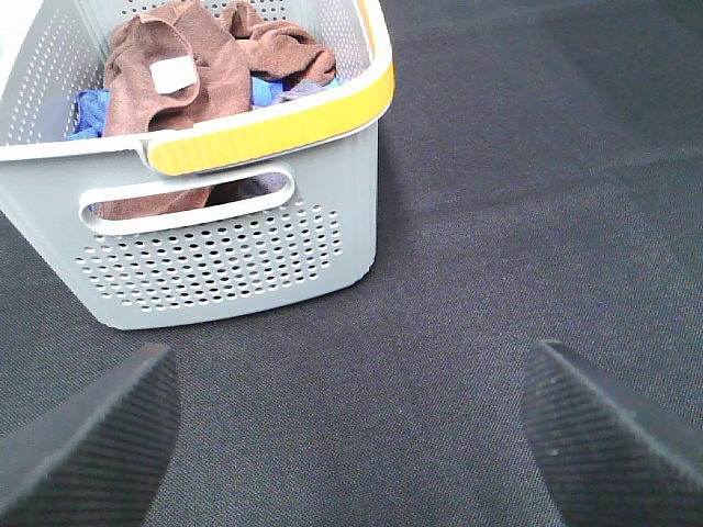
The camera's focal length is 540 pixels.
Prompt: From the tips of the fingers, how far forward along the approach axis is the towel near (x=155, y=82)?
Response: 0.381 m

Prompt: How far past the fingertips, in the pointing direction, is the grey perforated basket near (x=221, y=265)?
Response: 0.239 m

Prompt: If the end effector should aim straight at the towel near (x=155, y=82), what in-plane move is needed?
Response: 0.159 m left, then 0.032 m up

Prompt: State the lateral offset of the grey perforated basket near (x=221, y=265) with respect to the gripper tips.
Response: 0.084 m left

